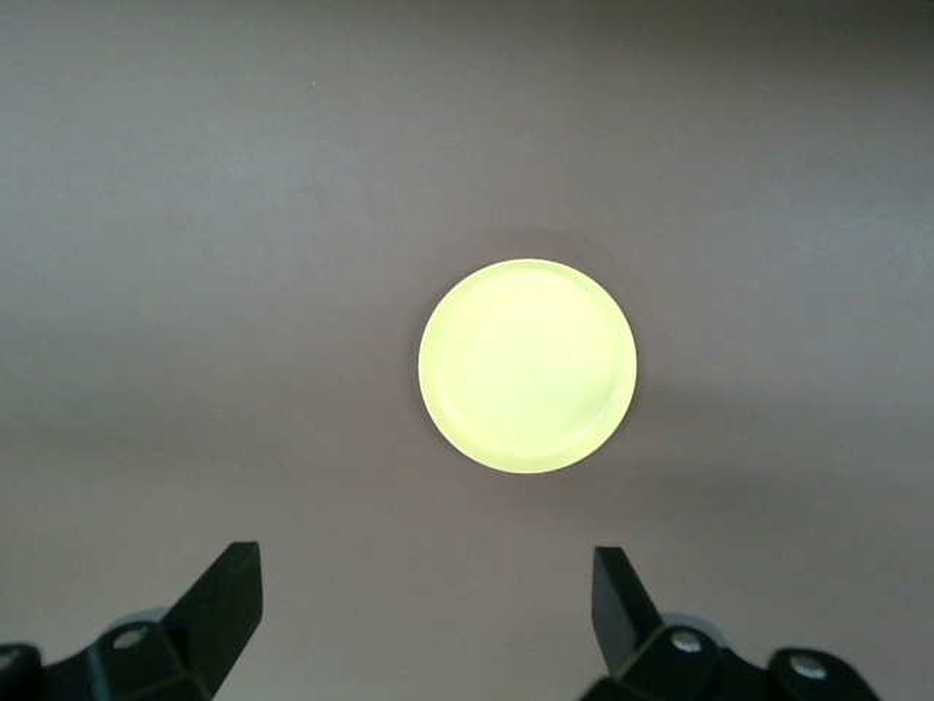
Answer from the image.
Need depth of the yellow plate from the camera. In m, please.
0.493
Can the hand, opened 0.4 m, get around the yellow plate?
yep
